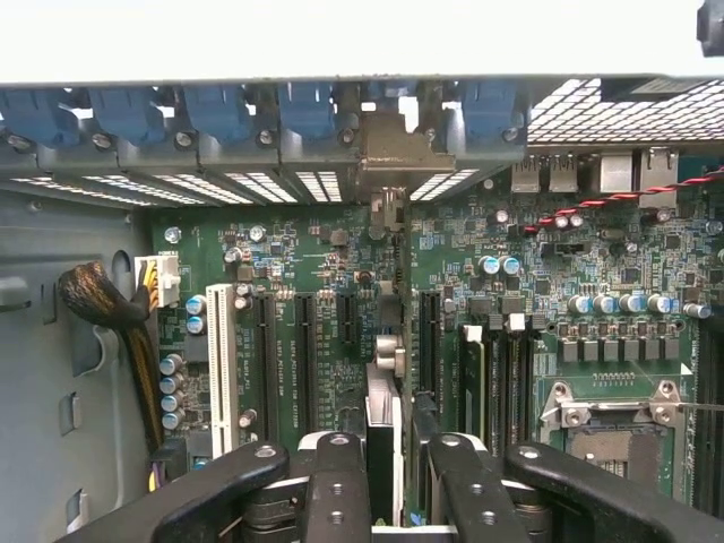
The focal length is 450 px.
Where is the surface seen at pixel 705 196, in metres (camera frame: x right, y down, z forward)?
(0.174, -0.041, 0.222)

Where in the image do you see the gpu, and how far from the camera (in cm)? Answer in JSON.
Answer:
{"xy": [385, 419], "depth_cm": 12.7}

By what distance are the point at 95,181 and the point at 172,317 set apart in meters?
0.10

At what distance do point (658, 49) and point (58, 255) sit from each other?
184 mm

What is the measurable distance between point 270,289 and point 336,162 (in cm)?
12.0

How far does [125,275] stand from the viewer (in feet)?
0.68

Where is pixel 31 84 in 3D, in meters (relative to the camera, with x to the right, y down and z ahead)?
(-0.052, -0.030, 0.070)

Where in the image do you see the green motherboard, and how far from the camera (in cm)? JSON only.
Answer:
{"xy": [565, 272], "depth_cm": 22.3}

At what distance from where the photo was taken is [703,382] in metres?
0.23

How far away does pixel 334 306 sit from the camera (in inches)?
8.78

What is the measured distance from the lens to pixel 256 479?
0.09m

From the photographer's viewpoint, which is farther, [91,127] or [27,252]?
[27,252]

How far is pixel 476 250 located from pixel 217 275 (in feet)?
0.42

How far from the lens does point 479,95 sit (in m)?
0.10

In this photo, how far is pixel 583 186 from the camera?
209 millimetres

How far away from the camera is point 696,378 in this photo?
0.23m

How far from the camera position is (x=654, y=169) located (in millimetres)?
192

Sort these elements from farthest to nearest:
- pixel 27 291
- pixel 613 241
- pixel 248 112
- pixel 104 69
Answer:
pixel 613 241, pixel 27 291, pixel 248 112, pixel 104 69

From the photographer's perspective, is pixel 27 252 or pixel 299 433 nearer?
pixel 27 252
